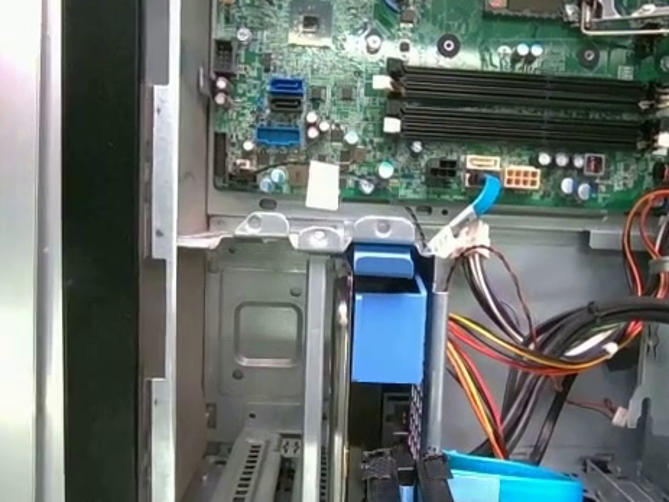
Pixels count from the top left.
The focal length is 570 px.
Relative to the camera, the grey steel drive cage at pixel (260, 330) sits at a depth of 322 mm.
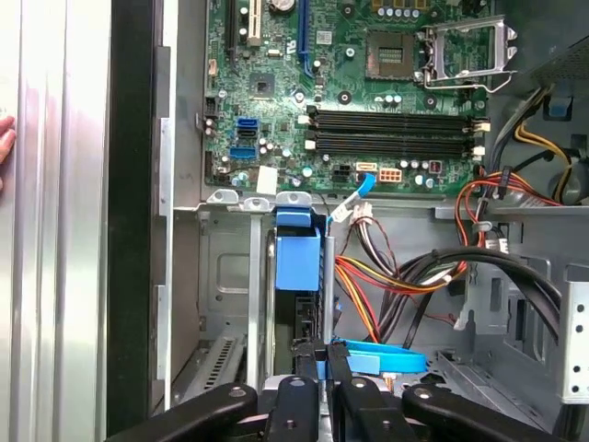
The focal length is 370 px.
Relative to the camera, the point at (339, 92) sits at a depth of 317 mm.
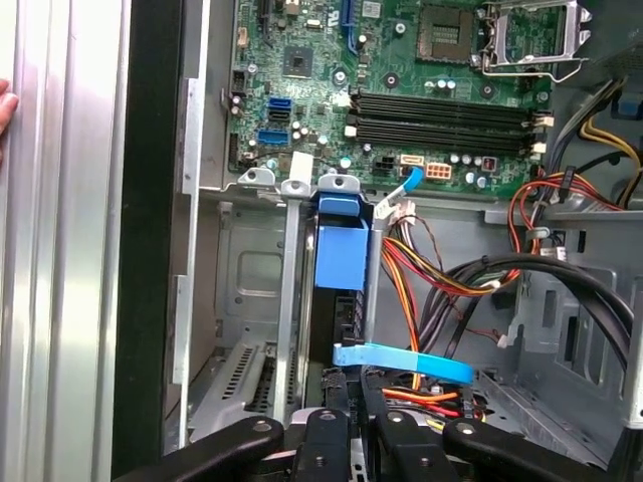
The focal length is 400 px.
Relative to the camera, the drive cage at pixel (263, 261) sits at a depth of 325 mm.
